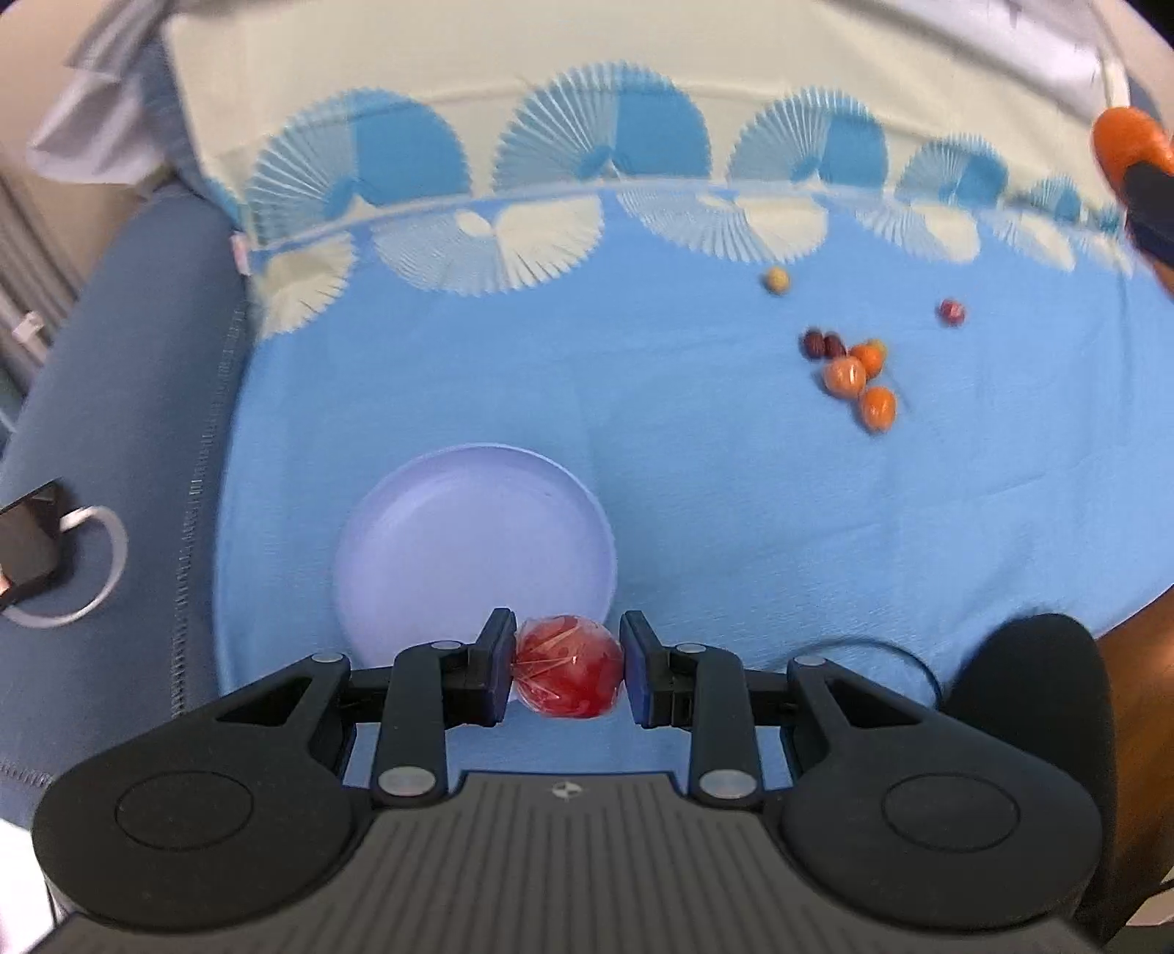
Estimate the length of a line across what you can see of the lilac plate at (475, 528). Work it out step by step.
Real span ≈ 20.8 cm
Opposite edges: (334, 573), (606, 518)
Span in the image = √((606 − 334)² + (573 − 518)²) = 278 px
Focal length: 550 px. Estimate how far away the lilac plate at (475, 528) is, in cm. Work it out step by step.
Depth = focal length × real span ÷ span in the image = 550 × 20.8 ÷ 278 = 41.2 cm
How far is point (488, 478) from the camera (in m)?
0.434
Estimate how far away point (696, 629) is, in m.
0.377
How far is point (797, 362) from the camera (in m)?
0.499
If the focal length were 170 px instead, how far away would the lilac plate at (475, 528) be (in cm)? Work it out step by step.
Depth = focal length × real span ÷ span in the image = 170 × 20.8 ÷ 278 = 12.7 cm
